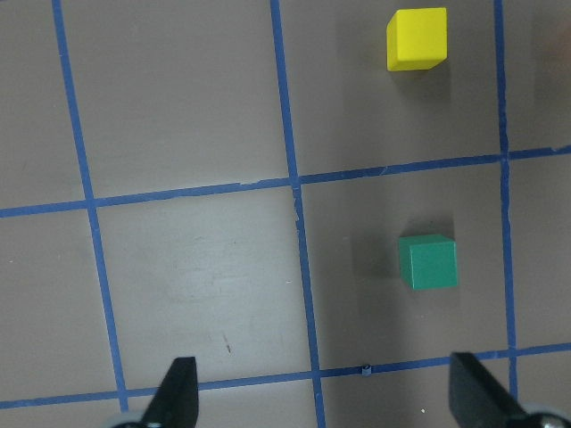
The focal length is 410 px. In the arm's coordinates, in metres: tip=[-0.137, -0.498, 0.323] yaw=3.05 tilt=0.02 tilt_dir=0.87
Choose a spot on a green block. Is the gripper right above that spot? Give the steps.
Green block: at (426, 254)
Where the gripper would land: (301, 231)
Offset right in the image ≈ 0.132 m
Offset up in the image ≈ -0.018 m
Image right, in the arm's axes = (cos(yaw), sin(yaw)) = (cos(3.05), sin(3.05)) = (-0.996, 0.091)
Image up, in the arm's axes = (-sin(yaw), cos(yaw)) = (-0.091, -0.996)
Move = offset right × image right + offset up × image up = 0.132 × (-0.996, 0.091) + (-0.018) × (-0.091, -0.996) = (-0.130, 0.030) m
New position = tip + move = (-0.137, -0.498) + (-0.130, 0.030) = (-0.267, -0.468) m
Distance to move = √((-0.130)² + 0.030²) = 0.133 m
Lined up (within 0.02 m)? 0.133 ≥ 0.02, so no
